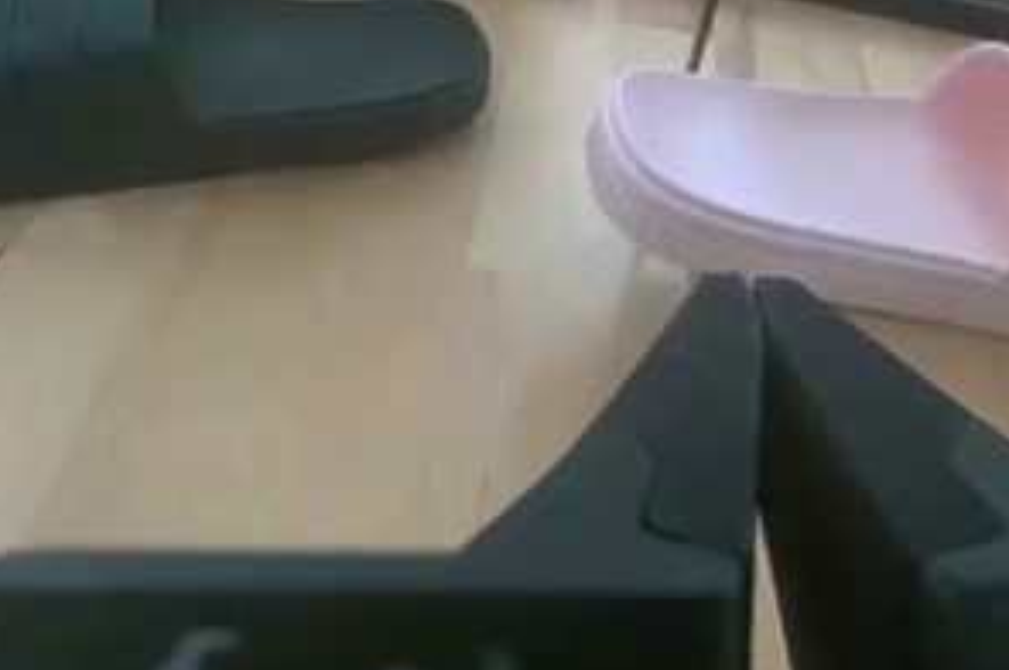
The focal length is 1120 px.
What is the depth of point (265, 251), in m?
0.38
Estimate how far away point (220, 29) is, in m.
0.41
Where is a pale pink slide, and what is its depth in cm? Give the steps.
Location: (997, 206)
Endpoints: (946, 318), (998, 46)
Apparent span = sqrt((998 - 946)^2 + (318 - 46)^2) = 277 px
Real span: about 9.1 cm
Depth = focal length * real span / apparent span = 1120 * 9.1 / 277 = 36.8 cm
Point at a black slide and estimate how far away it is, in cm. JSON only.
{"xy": [83, 76], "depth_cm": 35.2}
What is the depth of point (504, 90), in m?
0.48
